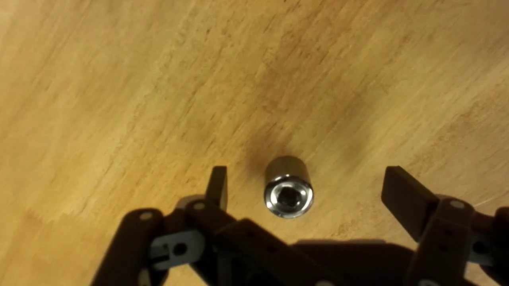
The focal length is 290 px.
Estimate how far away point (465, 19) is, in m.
0.148
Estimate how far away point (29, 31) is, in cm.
16.3
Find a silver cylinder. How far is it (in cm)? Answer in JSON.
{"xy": [288, 195], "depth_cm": 15.7}
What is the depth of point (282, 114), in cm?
16.9
